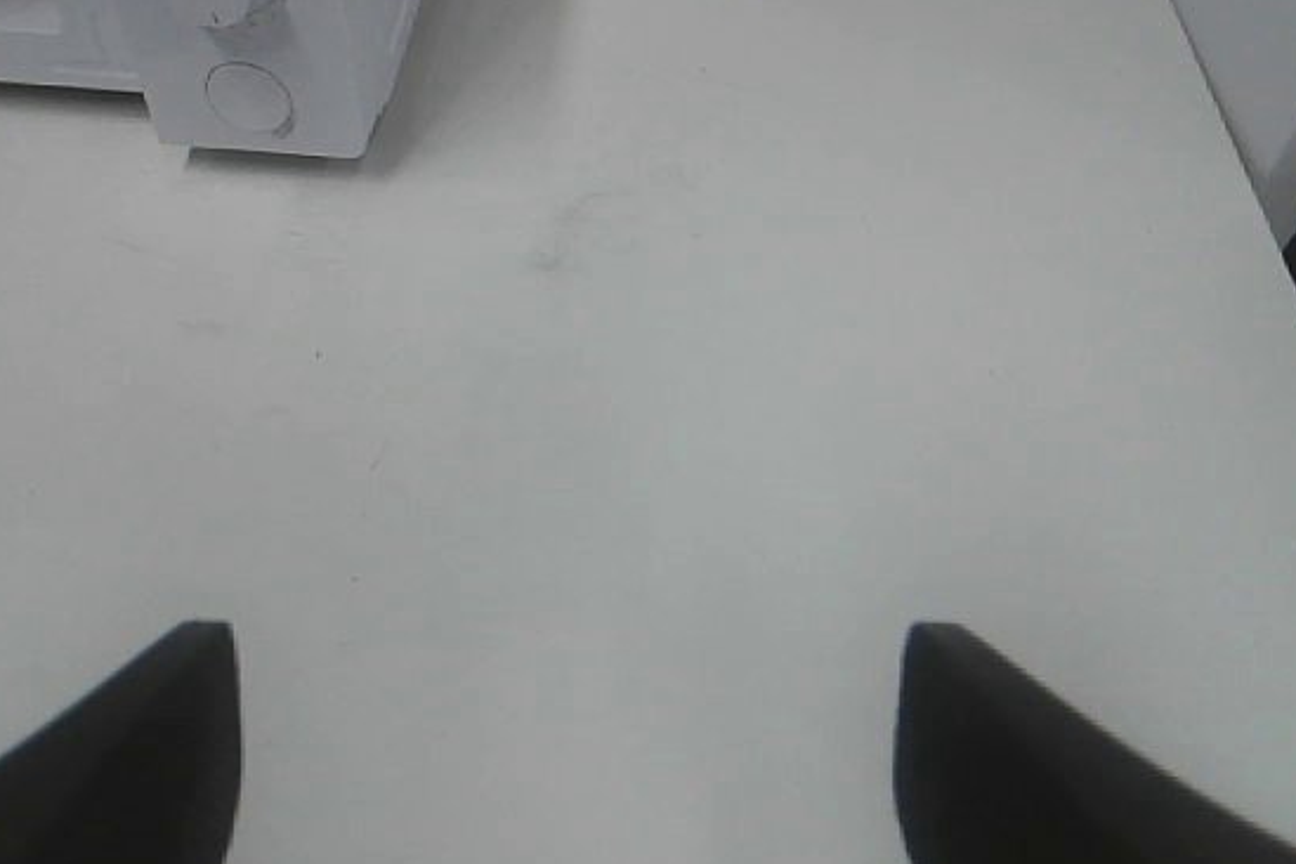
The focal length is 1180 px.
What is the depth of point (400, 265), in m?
0.50
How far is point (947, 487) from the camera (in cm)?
43.1
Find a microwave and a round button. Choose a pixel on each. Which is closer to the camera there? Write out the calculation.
Microwave: pixel (251, 3), depth ≈ 44.7 cm
Round button: pixel (251, 100), depth ≈ 50.0 cm
Compare the depths: 44.7 < 50.0
Closer: microwave
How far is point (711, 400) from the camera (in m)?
0.46
